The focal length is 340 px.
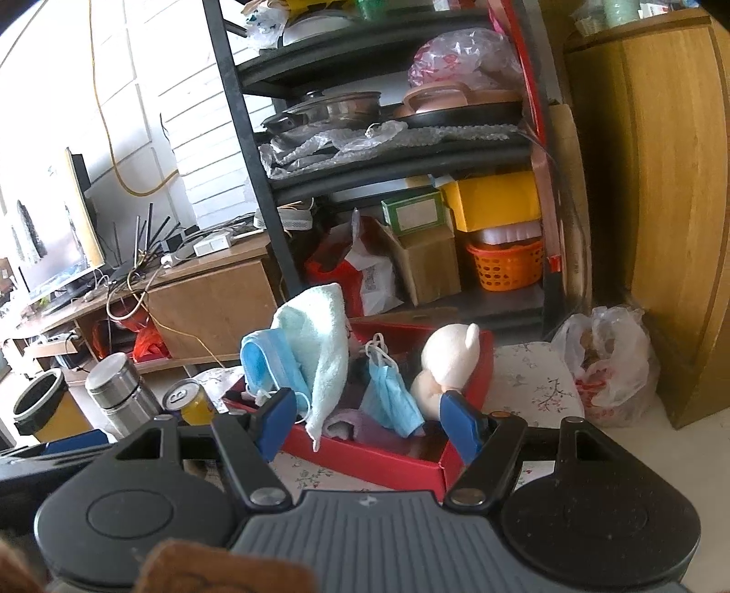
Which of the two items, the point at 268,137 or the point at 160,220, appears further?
the point at 160,220

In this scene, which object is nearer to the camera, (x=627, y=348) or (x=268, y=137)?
(x=627, y=348)

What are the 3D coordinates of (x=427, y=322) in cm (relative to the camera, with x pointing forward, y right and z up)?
(56.6, 10.0, -0.8)

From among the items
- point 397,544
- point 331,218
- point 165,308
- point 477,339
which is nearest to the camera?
point 397,544

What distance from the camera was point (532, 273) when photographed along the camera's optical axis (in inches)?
30.11

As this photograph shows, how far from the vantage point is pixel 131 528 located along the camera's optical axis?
0.125 feet

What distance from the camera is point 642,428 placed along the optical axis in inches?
19.56

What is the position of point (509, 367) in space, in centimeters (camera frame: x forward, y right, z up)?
(40.5, 18.1, -6.4)

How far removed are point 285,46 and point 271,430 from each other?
64.9cm

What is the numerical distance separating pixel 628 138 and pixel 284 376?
80.4 centimetres

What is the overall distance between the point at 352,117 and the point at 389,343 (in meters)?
0.448

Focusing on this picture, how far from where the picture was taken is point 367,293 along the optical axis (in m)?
0.805

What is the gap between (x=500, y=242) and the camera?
2.438ft

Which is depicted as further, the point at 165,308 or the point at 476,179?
the point at 165,308

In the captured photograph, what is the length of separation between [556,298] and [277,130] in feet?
2.187

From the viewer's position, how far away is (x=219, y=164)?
901mm

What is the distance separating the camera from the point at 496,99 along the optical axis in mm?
481

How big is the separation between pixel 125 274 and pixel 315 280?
643 millimetres

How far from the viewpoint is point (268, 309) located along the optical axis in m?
0.765

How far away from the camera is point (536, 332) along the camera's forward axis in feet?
2.386

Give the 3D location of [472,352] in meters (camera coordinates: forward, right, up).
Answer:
(0.294, 0.094, -0.031)

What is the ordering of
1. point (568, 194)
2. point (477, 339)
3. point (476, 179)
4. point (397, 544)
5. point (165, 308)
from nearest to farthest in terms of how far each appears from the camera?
1. point (397, 544)
2. point (477, 339)
3. point (568, 194)
4. point (476, 179)
5. point (165, 308)

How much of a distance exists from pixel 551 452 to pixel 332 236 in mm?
823
